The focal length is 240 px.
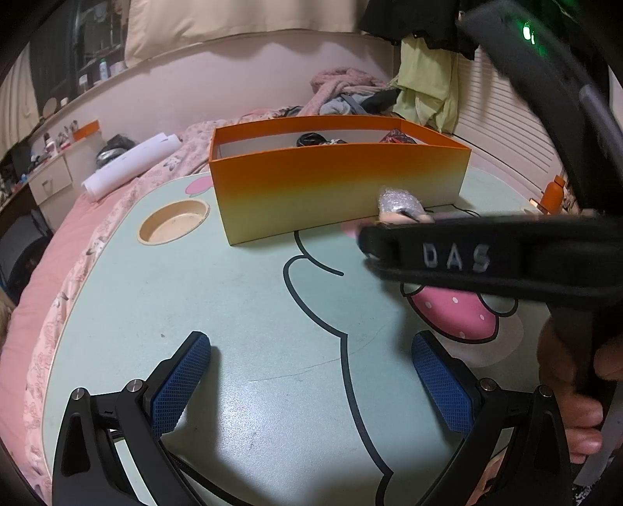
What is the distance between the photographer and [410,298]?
13.6 cm

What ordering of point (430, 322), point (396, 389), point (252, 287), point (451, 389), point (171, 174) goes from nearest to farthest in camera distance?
1. point (451, 389)
2. point (396, 389)
3. point (430, 322)
4. point (252, 287)
5. point (171, 174)

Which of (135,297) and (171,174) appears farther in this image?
(171,174)

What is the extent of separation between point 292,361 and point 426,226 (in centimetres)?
8.4

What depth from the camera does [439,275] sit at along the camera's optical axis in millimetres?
62

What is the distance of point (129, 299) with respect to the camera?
133 mm

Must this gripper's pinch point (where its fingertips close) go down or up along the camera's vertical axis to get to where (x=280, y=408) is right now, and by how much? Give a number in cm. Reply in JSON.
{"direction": "down", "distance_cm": 2.8}

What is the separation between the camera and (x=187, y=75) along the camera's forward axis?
86.4cm

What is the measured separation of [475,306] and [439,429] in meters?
0.085

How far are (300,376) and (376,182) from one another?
5.78 inches

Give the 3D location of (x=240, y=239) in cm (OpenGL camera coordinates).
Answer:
(-5.2, 1.8, -17.2)

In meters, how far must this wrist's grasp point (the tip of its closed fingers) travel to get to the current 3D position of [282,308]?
0.019

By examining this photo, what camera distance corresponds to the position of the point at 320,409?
0.091 m

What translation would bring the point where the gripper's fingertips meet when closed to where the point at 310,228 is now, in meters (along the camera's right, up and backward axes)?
(0.000, 0.063, -0.057)

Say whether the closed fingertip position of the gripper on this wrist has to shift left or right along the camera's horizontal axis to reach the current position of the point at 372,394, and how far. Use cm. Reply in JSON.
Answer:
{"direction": "right", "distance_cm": 2.8}

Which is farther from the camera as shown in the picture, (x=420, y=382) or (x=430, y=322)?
(x=430, y=322)

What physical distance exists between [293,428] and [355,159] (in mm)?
163

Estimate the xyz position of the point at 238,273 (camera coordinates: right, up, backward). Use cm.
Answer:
(-4.7, -0.6, -15.2)

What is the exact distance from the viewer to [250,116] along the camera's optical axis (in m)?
1.073

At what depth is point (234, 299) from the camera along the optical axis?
0.448ft

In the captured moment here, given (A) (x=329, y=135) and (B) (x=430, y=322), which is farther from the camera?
(A) (x=329, y=135)

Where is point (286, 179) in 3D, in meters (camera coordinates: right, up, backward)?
(-0.016, 0.055, -0.150)

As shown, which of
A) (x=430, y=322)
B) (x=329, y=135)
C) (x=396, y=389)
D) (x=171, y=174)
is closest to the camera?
(x=396, y=389)

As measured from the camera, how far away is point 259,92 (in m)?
1.055

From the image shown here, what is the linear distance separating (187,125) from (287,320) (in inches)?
56.23

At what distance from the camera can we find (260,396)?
95 millimetres

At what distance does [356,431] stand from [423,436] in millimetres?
31
